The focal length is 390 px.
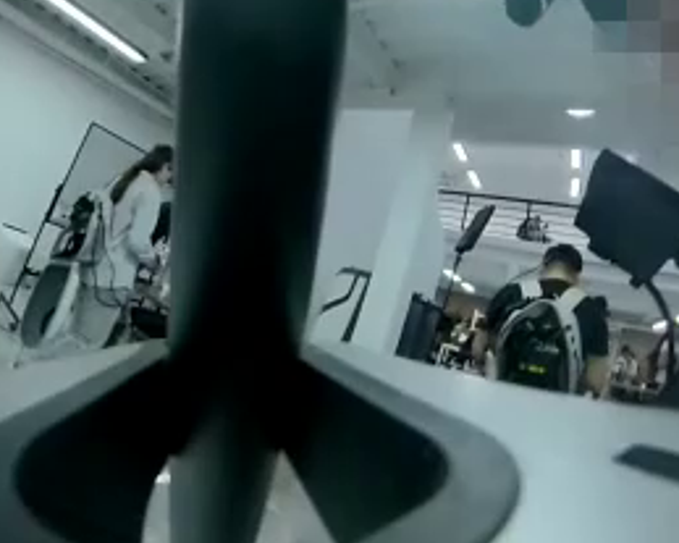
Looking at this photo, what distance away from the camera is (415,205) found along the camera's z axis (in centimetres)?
261.2

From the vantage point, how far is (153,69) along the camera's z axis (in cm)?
340.9

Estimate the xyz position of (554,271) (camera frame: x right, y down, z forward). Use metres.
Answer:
(0.852, 0.033, 1.598)

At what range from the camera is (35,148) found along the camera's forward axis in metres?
3.13

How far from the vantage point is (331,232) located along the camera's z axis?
10.815 ft

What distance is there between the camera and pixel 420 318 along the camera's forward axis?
338.2 centimetres

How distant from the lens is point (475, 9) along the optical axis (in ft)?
6.38

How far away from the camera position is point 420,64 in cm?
262.7

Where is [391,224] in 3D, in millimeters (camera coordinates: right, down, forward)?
(346, -298, 2649)

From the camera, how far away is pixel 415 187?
2639mm

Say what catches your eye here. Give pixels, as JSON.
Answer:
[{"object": "handle", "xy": [255, 135]}]

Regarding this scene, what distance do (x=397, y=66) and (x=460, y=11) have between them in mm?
801
